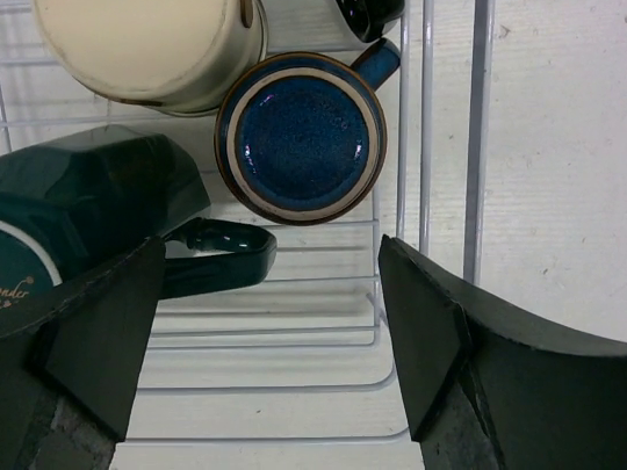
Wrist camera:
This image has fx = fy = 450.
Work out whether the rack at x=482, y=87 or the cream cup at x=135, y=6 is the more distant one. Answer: rack
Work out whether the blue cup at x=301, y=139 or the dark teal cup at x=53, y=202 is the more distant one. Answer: blue cup
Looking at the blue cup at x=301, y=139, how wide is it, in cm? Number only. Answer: 6.0
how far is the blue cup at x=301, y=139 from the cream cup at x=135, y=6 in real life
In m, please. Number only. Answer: 0.066
